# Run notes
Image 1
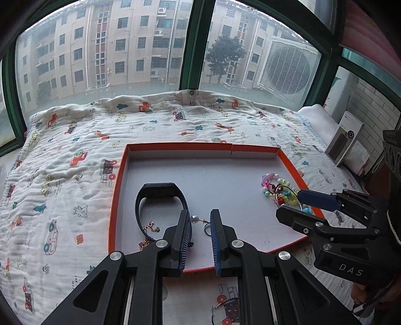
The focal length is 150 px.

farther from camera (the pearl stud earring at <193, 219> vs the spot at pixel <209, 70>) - The spot at pixel <209, 70>.
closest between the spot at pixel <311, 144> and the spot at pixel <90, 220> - The spot at pixel <90, 220>.
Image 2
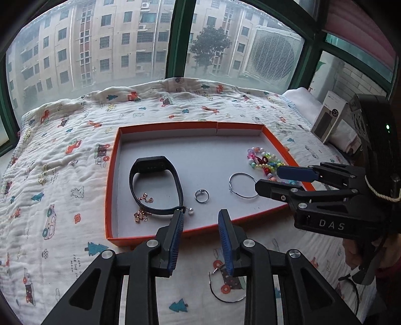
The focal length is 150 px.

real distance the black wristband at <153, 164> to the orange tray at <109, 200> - 77 millimeters.
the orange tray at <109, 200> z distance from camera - 152 millimeters.
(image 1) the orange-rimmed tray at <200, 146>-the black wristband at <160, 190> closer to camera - The black wristband.
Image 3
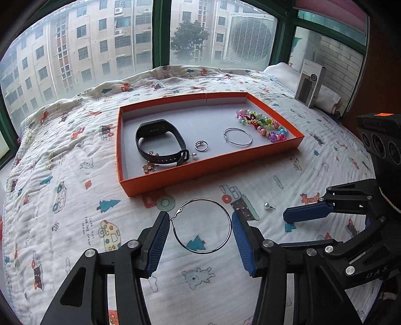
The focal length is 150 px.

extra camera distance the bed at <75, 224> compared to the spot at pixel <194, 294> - 27 millimeters.
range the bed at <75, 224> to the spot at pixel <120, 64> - 466 millimeters.
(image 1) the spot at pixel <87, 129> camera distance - 271 millimeters.
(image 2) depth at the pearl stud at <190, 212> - 184 millimeters.
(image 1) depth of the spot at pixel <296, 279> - 49 millimeters.
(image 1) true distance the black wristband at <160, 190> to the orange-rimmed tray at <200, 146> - 110 millimeters.
